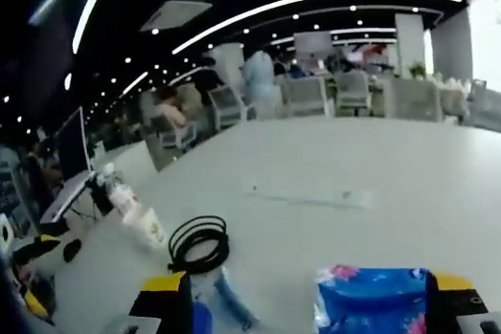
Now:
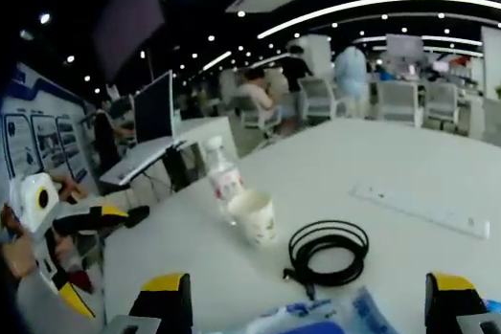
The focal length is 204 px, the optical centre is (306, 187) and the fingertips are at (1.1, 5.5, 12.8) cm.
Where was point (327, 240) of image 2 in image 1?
[200, 235]
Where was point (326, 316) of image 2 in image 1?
[196, 298]
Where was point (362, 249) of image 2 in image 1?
[224, 236]
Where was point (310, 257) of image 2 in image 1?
[186, 252]
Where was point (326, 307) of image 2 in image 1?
[194, 290]
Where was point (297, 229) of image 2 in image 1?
[176, 229]
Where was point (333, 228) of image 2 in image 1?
[203, 223]
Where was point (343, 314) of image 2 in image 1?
[207, 295]
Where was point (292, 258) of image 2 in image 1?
[173, 255]
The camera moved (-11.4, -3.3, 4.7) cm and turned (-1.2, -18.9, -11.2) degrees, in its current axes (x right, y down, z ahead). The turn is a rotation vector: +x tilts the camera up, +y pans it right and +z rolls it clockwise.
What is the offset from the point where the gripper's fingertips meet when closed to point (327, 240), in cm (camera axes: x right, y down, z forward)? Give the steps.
Match in image 1: (200, 235)
Lens distortion: too large to triangulate
Depth by eye ≈ 30.4 cm
Right of the camera ≈ 3.1 cm
Down from the camera ≈ 8.1 cm
From the fingertips = (right, down, depth) − fingertips = (3.1, 8.1, 30.4) − (1.1, 5.5, 12.8) = (2.0, 2.6, 17.6) cm
Would closing now pinch that exact spot? no
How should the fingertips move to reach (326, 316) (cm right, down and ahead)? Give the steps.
Match in image 1: (196, 298)
Lens distortion: too large to triangulate
Depth by eye ≈ 19.9 cm
Right of the camera ≈ 2.2 cm
Down from the camera ≈ 14.7 cm
From the fingertips = (right, down, depth) − fingertips = (2.2, 14.7, 19.9) − (1.1, 5.5, 12.8) = (1.1, 9.2, 7.1) cm
Would closing now pinch that exact spot? no
